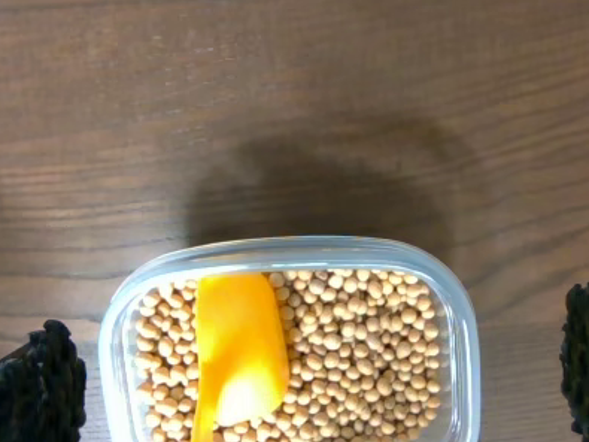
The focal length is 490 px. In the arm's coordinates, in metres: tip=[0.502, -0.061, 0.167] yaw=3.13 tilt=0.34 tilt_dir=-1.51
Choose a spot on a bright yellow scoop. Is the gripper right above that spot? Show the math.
Bright yellow scoop: pixel (240, 341)
Going straight down, the gripper lands at: (311, 241)
Gap right in the picture ~ -0.029 m
Gap up in the picture ~ -0.038 m
Picture right, in the arm's axes = (cos(yaw), sin(yaw)) = (cos(3.13), sin(3.13)) = (-1.000, 0.012)
Picture up, in the arm's axes = (-sin(yaw), cos(yaw)) = (-0.012, -1.000)
Move = gap right * picture right + gap up * picture up = -0.029 * (-1.000, 0.012) + (-0.038) * (-0.012, -1.000) = (0.029, 0.038) m
Target = tip + move = (0.502, -0.061) + (0.029, 0.038) = (0.531, -0.023) m
Distance to move = sqrt(0.029**2 + 0.038**2) = 0.048 m
Lined up (within 0.02 m)? 0.048 >= 0.02, so no
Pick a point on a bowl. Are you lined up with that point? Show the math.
Bowl: pixel (254, 256)
Going straight down, the gripper lands at: (311, 241)
Gap right in the picture ~ -0.024 m
Gap up in the picture ~ -0.006 m
Picture right, in the arm's axes = (cos(yaw), sin(yaw)) = (cos(3.13), sin(3.13)) = (-1.000, 0.012)
Picture up, in the arm's axes = (-sin(yaw), cos(yaw)) = (-0.012, -1.000)
Move = gap right * picture right + gap up * picture up = -0.024 * (-1.000, 0.012) + (-0.006) * (-0.012, -1.000) = (0.024, 0.006) m
Target = tip + move = (0.502, -0.061) + (0.024, 0.006) = (0.526, -0.055) m
Distance to move = sqrt(0.024**2 + 0.006**2) = 0.025 m
Lined up (within 0.02 m)? 0.025 >= 0.02, so no
